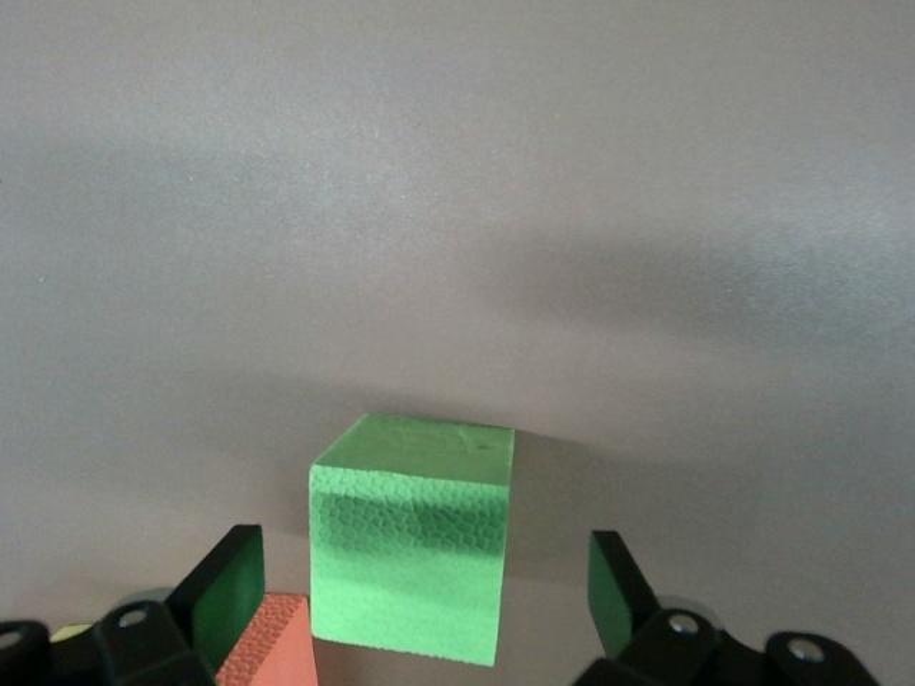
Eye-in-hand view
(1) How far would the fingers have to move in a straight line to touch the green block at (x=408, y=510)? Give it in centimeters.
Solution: 1.5 centimeters.
